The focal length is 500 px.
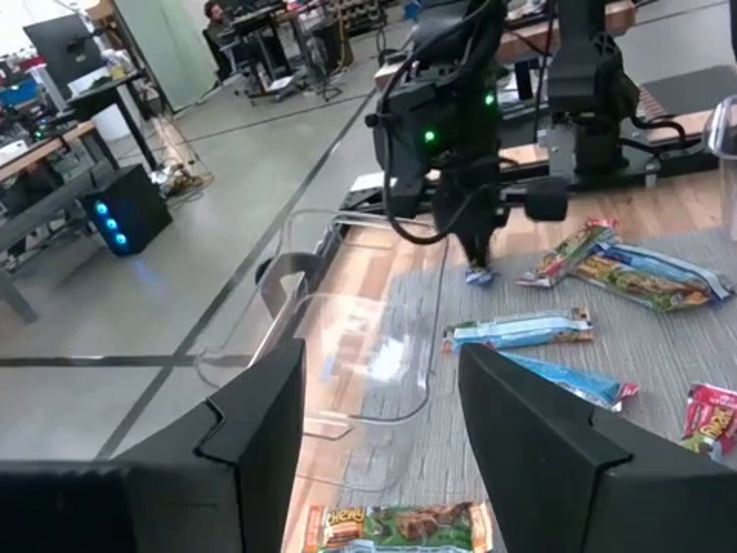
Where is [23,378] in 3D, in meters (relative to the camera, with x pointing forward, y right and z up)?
(2.506, -1.815, -0.537)

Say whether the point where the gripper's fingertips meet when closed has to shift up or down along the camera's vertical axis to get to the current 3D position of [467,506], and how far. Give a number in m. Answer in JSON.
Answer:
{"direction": "down", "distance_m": 0.145}

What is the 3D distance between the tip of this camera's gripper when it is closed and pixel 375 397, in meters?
0.391

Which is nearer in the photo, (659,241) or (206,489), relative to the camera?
(206,489)

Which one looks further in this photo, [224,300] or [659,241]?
[224,300]

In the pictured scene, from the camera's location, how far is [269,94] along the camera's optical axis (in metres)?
5.997

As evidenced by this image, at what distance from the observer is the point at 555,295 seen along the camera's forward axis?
540 mm

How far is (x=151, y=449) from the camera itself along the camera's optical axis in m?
0.061

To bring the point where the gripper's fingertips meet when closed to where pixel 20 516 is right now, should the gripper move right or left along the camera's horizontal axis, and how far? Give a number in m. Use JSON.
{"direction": "left", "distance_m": 0.030}

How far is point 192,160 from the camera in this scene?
15.301 ft

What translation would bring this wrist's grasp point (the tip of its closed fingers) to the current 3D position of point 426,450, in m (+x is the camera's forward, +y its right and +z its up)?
(0.309, 0.043, -0.126)

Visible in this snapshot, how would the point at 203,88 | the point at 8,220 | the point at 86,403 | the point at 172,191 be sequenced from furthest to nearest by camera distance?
the point at 203,88
the point at 172,191
the point at 8,220
the point at 86,403

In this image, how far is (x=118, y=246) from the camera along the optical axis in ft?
11.655

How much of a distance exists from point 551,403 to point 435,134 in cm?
39.5

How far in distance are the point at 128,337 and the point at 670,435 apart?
2651mm

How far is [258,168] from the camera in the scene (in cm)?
426.0

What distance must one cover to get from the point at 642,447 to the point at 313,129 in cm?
488.9

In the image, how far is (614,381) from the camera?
16.16 inches

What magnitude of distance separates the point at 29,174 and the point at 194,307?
6.041 feet

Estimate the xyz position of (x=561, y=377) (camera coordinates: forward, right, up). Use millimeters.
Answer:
(425, 162, -85)

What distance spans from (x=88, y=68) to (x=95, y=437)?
10.411 feet

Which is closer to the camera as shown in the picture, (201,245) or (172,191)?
(201,245)

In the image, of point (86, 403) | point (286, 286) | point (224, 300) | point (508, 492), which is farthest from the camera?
point (224, 300)

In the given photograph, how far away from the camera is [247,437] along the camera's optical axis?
6.4 centimetres

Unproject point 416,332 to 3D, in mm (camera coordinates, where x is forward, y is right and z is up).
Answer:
(554, 53, -62)

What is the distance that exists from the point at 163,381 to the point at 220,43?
15.299 feet

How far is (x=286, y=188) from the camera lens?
3673 mm
